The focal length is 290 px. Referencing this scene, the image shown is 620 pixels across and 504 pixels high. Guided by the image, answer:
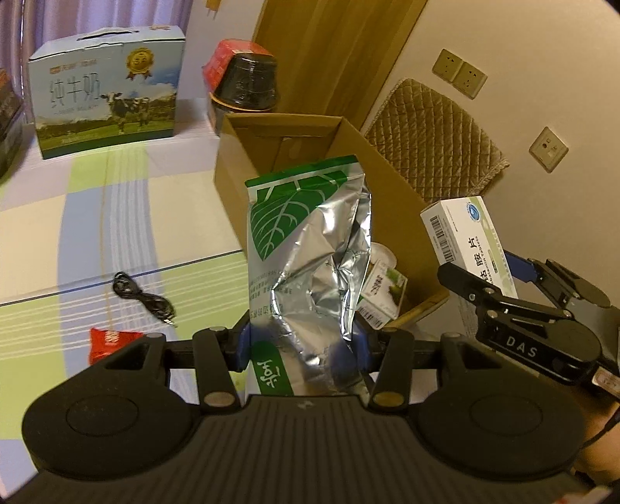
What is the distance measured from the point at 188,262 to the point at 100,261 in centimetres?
12.4

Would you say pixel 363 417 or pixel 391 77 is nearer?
pixel 363 417

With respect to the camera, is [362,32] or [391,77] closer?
[362,32]

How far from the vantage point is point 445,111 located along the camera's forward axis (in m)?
0.69

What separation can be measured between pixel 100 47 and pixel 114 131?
16.8cm

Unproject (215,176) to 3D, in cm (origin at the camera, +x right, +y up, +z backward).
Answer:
(-14.4, 11.2, -43.9)

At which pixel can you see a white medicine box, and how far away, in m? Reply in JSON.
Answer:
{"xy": [469, 237], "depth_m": 0.202}

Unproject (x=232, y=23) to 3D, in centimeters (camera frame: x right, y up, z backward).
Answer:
(-20.6, 63.2, -62.2)

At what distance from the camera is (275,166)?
484mm

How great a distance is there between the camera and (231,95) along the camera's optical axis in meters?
0.45

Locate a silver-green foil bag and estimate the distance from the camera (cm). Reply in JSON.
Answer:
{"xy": [310, 248], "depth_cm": 13.2}

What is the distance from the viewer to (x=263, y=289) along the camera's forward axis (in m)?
0.13

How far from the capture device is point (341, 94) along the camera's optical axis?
2.756ft

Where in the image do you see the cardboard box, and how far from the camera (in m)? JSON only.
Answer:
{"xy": [391, 202], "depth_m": 0.425}

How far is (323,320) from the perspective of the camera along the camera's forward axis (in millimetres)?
123

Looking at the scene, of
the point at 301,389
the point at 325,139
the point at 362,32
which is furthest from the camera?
the point at 362,32

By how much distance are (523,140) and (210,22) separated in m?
1.05

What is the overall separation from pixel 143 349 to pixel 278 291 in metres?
0.06

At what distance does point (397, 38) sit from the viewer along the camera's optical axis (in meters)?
0.72

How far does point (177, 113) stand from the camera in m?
0.55
